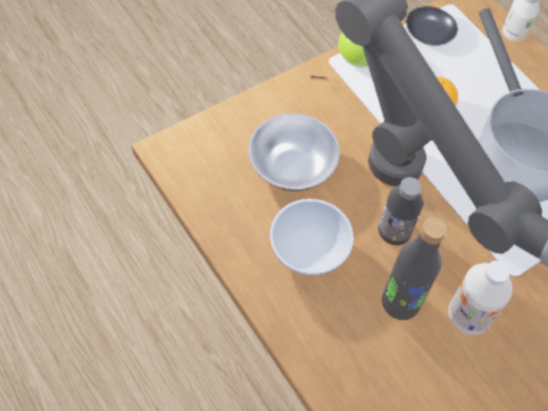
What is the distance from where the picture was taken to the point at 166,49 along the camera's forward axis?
242.2cm

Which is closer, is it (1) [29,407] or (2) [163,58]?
(1) [29,407]

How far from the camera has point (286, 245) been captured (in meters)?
1.155

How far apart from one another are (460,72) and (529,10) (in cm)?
17.5

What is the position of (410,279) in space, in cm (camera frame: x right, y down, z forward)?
(18.2, 9.7, 99.4)

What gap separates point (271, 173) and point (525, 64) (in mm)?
551

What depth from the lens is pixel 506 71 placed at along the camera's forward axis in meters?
1.231

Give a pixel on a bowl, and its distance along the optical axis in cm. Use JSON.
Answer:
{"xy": [310, 237], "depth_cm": 116.8}

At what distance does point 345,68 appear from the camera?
134.7cm

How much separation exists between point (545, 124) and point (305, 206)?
0.465m

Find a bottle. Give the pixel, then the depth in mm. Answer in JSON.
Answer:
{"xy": [522, 15], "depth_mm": 1346}

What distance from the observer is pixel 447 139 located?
1021 millimetres

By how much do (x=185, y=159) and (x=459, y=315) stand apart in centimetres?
50.0

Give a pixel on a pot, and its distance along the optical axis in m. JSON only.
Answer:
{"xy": [532, 130], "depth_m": 1.289}

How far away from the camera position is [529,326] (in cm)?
111.1

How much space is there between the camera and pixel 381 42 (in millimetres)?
1028

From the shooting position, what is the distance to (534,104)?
1247 millimetres

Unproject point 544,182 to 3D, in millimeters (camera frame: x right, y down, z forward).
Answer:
(429, -36, 1159)
